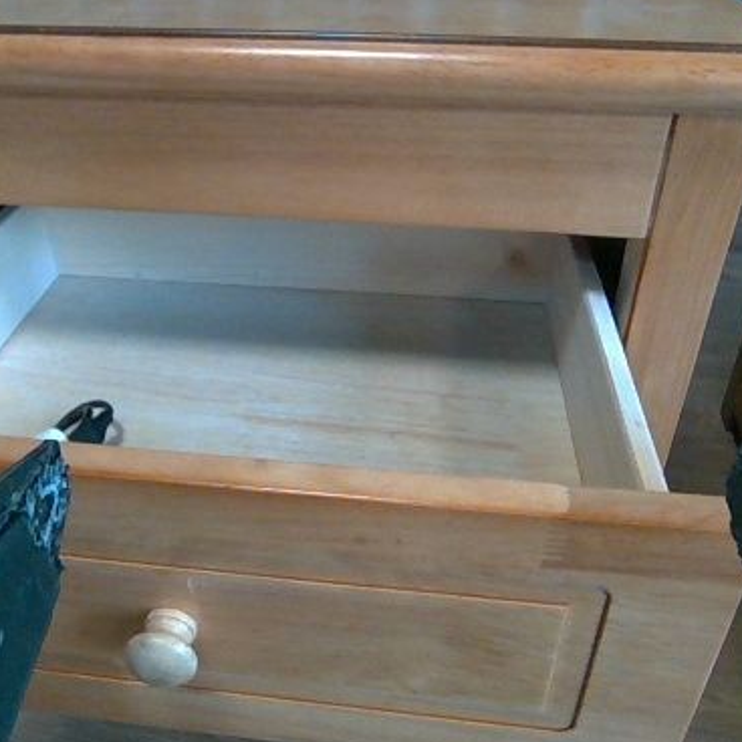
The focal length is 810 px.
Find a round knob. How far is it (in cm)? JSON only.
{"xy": [162, 658], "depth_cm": 26.5}
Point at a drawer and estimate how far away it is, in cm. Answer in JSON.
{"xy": [484, 617], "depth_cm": 26.1}
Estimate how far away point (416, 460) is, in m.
0.403
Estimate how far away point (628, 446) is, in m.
0.311
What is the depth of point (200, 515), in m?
0.251
